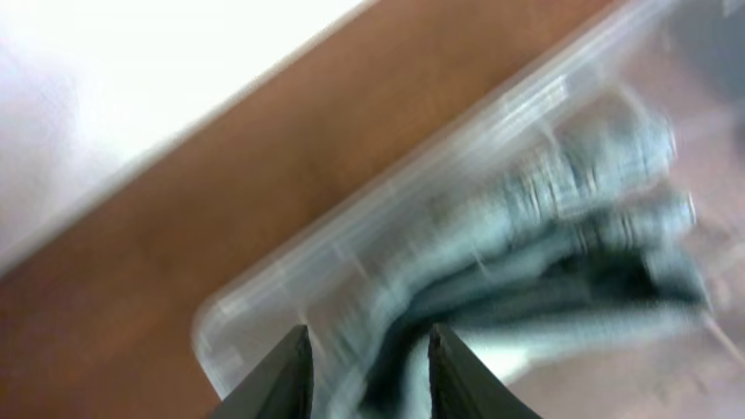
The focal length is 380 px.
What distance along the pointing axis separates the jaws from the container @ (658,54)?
That'd be 29.1 cm.
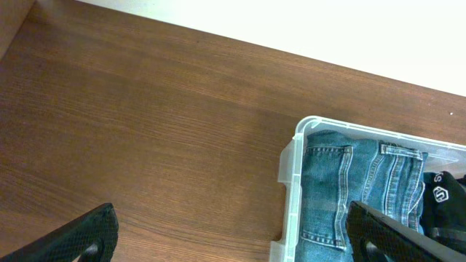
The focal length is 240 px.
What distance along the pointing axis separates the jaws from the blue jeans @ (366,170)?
That'd be 21.2 cm.
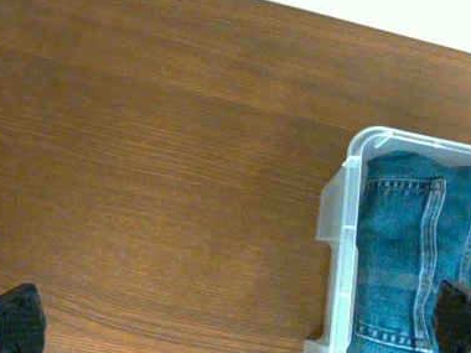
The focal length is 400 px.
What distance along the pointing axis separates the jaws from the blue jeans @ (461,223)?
That'd be 21.3 cm.
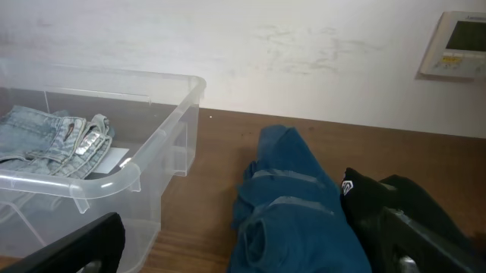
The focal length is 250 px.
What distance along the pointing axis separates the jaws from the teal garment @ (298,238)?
That'd be 7.6 cm.
